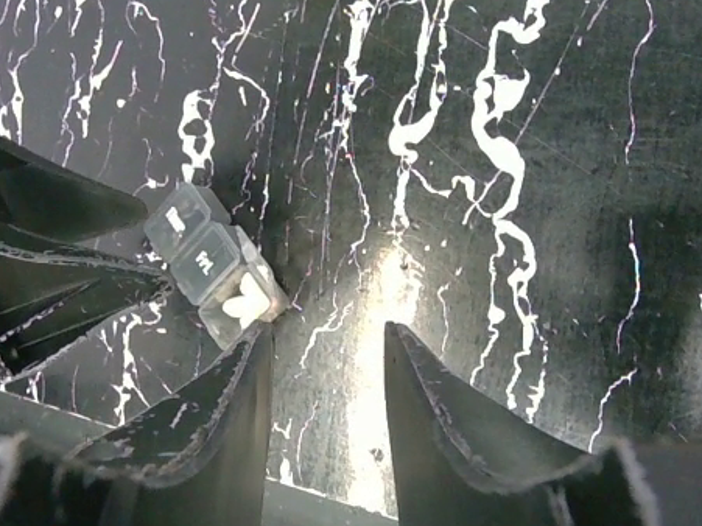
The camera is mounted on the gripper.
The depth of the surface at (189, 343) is 340 mm.
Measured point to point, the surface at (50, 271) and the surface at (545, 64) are 227 mm apart.
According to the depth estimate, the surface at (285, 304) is 312 mm from the camera.
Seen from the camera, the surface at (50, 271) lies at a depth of 249 mm.
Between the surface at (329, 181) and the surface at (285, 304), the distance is 66 mm.
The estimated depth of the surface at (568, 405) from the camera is 256 mm.
